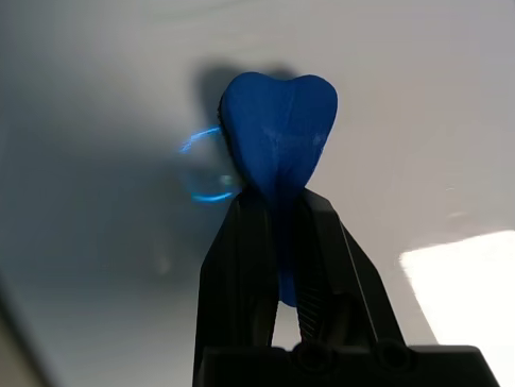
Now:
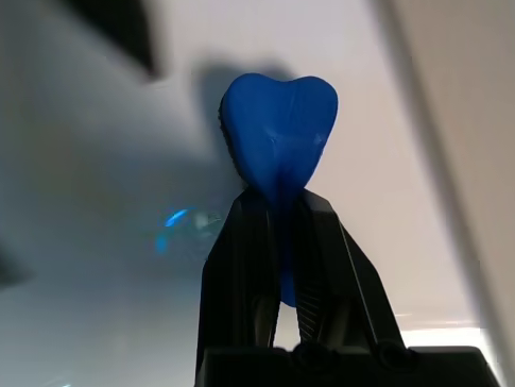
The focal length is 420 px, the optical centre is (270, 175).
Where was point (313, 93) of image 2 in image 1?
moved
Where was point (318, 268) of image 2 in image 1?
on the gripper
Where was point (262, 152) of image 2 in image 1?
moved
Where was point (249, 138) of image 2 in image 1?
moved
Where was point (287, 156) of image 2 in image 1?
moved
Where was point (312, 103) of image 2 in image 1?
moved
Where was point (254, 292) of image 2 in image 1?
on the gripper
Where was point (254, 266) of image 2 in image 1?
on the gripper
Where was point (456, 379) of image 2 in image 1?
on the gripper
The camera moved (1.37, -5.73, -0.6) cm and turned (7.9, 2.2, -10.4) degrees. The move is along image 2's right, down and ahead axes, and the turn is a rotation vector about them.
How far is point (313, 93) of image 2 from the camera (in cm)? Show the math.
Match in image 1: it moved, so can't triangulate
Depth by eye ≈ 13.1 cm
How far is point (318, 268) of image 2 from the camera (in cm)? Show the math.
Match in image 1: it moves with the camera, so can't triangulate
Depth by eye ≈ 9.7 cm
